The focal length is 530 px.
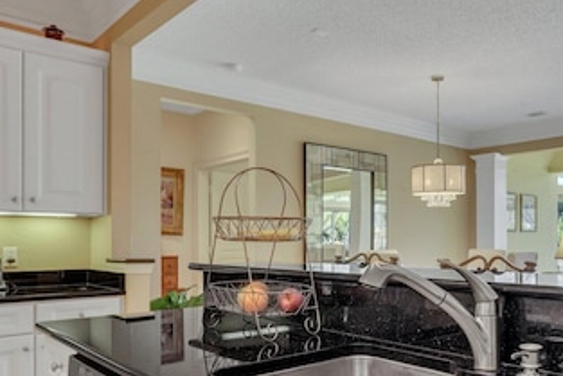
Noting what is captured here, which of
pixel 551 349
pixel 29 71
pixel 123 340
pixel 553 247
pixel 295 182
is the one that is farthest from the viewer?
pixel 553 247

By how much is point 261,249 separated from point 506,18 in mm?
3321

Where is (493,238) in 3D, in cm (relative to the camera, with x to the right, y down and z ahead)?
(278, 65, 658)

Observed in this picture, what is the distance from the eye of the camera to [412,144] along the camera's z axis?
6.42 m

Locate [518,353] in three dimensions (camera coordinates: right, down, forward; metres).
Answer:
(0.53, 0.37, 1.08)

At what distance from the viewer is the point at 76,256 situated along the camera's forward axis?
3767 millimetres

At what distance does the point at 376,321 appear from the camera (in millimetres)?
1534

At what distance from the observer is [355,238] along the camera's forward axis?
18.6 feet

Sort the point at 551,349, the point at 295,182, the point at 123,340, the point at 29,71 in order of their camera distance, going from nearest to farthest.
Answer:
the point at 551,349 < the point at 123,340 < the point at 29,71 < the point at 295,182

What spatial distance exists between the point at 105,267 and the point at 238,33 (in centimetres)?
184

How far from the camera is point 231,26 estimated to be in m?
3.95

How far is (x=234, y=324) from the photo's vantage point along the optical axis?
72.1 inches

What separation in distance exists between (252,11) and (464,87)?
7.68 feet

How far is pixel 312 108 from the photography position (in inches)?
219

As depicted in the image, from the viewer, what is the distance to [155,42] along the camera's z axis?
4.37m

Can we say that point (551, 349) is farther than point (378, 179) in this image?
No

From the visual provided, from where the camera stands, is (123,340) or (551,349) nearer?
(551,349)

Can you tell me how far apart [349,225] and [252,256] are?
106 centimetres

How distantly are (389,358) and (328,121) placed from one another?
14.8 feet

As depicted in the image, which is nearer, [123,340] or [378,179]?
[123,340]

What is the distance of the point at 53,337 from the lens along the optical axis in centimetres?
180

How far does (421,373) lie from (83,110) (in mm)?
2840

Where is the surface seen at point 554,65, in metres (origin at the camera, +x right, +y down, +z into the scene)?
(2.31, -1.04, 4.28)
